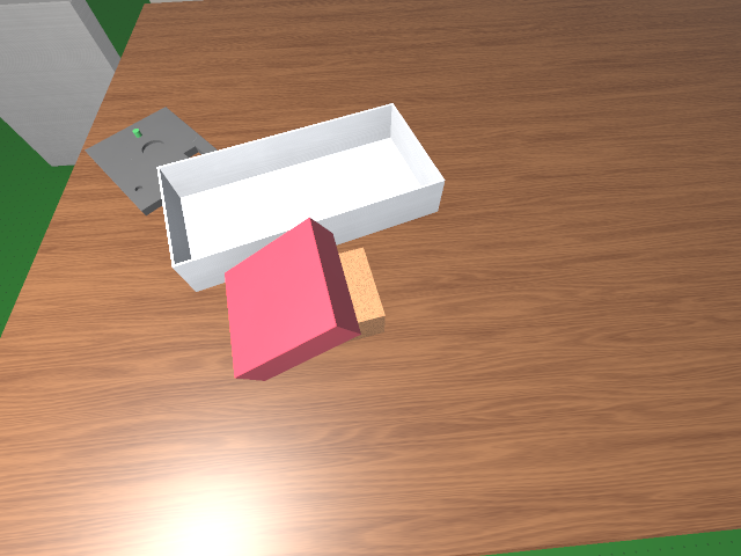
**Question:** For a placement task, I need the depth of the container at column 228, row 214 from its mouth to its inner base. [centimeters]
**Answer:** Around 4 centimeters.

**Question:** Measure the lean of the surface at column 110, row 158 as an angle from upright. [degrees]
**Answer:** Around 90 deg.

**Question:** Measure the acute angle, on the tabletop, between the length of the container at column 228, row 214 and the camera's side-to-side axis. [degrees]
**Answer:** Around 22 deg.

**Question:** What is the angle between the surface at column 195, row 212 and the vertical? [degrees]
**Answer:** Around 90 deg.

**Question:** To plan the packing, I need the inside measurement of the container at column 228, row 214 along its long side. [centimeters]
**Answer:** Around 25 centimeters.

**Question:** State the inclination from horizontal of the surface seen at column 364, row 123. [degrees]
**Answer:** Around 90 deg.

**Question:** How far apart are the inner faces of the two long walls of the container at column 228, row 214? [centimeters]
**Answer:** Around 12 centimeters.

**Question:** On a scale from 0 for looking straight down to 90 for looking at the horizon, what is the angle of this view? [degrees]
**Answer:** Around 29 deg.

